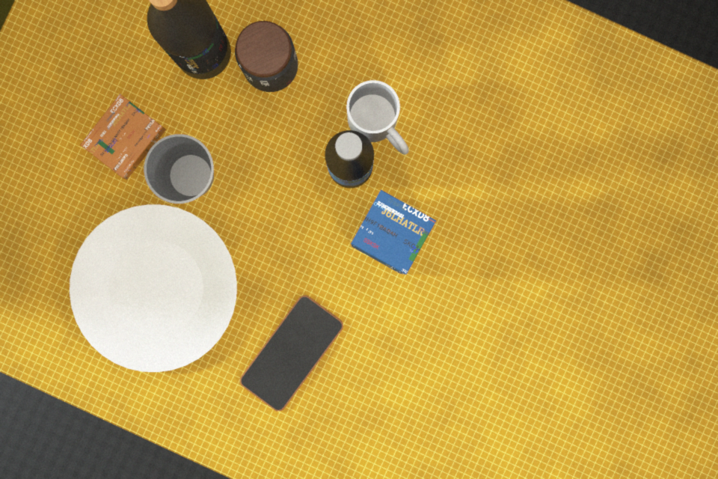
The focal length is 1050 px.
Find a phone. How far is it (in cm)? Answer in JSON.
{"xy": [291, 352], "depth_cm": 139.9}
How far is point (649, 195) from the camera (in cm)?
141.3
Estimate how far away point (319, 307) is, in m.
1.401
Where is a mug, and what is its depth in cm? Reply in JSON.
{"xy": [375, 113], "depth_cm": 141.2}
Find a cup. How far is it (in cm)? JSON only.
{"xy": [179, 168], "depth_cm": 141.0}
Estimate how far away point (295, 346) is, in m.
1.400
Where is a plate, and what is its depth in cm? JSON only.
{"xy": [152, 288], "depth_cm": 140.6}
